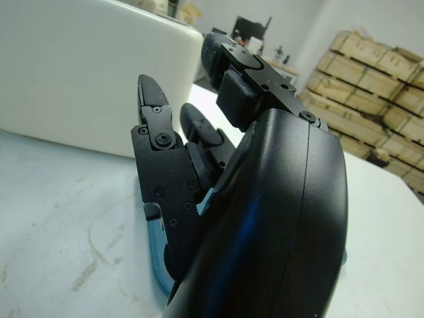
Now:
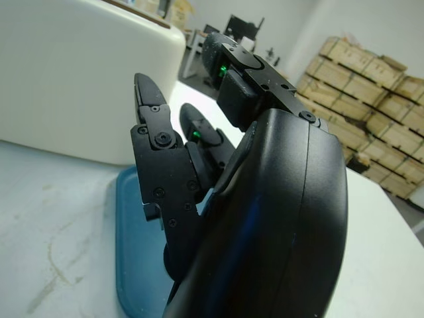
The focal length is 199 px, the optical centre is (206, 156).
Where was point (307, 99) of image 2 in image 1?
[319, 96]
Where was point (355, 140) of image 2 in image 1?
[372, 135]
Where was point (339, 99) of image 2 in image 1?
[353, 94]
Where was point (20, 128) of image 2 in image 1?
[55, 127]
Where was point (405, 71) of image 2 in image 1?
[420, 63]
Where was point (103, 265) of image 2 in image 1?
[137, 249]
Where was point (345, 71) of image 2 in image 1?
[358, 65]
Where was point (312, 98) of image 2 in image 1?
[325, 94]
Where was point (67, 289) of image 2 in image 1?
[108, 269]
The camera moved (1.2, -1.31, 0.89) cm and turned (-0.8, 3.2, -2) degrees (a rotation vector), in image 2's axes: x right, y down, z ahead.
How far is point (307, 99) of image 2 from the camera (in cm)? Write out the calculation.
Match in image 1: (319, 96)
Lens distortion: small
Without the rotation = (319, 96) rotated by (0.8, -3.2, 2) degrees = (307, 98)
Disparity in y = 98 - 99 = -1 px, too small to triangulate
Depth ≈ 284.7 cm
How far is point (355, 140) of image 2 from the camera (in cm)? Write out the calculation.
Match in image 1: (372, 135)
Lens distortion: small
Without the rotation = (372, 135) rotated by (0.8, -3.2, 2) degrees = (355, 139)
Disparity in y = 139 - 140 = -1 px, too small to triangulate
Depth ≈ 270.3 cm
